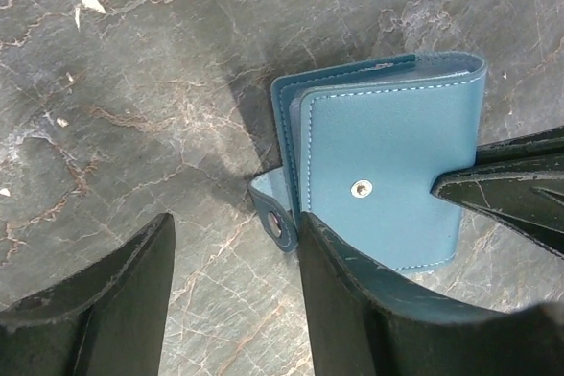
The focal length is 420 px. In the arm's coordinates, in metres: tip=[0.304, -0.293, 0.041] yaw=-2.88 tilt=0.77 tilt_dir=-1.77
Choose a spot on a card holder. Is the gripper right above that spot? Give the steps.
Card holder: pixel (376, 116)
Going straight down, the gripper lands at: (207, 200)
Gap right in the picture ≈ 0.052 m
Gap up in the picture ≈ 0.036 m
Picture right, in the arm's axes = (cos(yaw), sin(yaw)) = (cos(-2.88), sin(-2.88)) = (-0.966, -0.259)
Picture up, in the arm's axes = (-sin(yaw), cos(yaw)) = (0.259, -0.966)
Move = gap right × picture right + gap up × picture up = 0.052 × (-0.966, -0.259) + 0.036 × (0.259, -0.966) = (-0.041, -0.048) m
Goal = tip + move = (0.304, -0.293) + (-0.041, -0.048) = (0.263, -0.341) m
Length of the move = √((-0.041)² + (-0.048)²) = 0.063 m
Lined up (within 0.02 m)? 0.063 ≥ 0.02, so no
